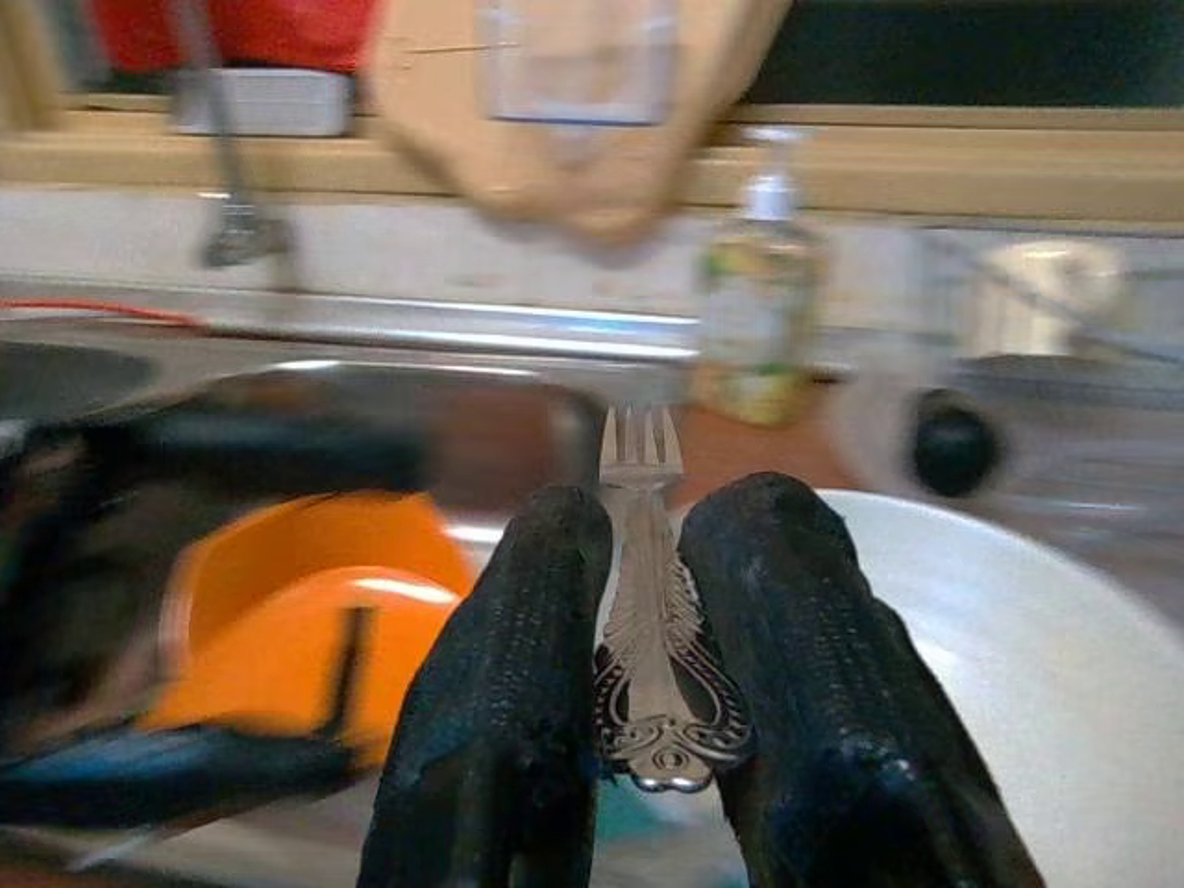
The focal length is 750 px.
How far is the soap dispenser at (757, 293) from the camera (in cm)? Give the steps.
Real span ≈ 18.4 cm
Endpoints: (739, 419), (781, 128)
Apparent span = √((781 - 739)² + (419 - 128)²) = 294 px
Distance = focal length · real span / apparent span = 750 · 18.4 / 294 = 46.9 cm
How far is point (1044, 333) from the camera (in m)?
0.456
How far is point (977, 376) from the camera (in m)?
0.501
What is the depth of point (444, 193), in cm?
64.6
